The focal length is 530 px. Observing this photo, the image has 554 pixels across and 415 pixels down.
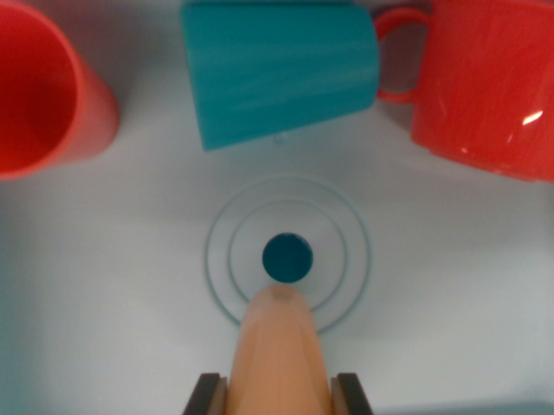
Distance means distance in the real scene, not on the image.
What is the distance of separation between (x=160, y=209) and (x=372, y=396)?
0.103 meters

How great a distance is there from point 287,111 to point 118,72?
6.2 cm

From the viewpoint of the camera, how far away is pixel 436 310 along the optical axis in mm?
192

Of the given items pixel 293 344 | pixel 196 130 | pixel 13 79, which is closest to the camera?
pixel 293 344

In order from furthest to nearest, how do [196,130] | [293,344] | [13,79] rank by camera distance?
[196,130], [13,79], [293,344]

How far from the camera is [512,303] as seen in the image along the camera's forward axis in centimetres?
19.2

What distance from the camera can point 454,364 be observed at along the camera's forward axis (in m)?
0.195

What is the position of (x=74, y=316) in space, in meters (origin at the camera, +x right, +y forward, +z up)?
(-0.071, 0.183, -0.036)

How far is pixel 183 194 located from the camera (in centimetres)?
18.3

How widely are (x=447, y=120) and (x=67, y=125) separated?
11.9cm

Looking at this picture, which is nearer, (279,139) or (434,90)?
(434,90)

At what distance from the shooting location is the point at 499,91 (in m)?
0.141

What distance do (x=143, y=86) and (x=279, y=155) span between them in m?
0.051

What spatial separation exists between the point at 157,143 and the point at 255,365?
0.285ft

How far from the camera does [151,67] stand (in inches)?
6.95

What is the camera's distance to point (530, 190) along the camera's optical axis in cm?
18.8

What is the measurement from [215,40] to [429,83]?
2.46 inches

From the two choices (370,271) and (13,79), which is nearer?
(13,79)

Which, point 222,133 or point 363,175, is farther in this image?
point 363,175

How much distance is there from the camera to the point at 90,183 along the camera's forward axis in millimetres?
180

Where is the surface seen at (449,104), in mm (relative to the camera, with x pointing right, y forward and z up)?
(47, 149, 31)

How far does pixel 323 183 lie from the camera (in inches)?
7.33

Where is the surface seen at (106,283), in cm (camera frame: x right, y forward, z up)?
(-6.0, 18.3, -2.4)
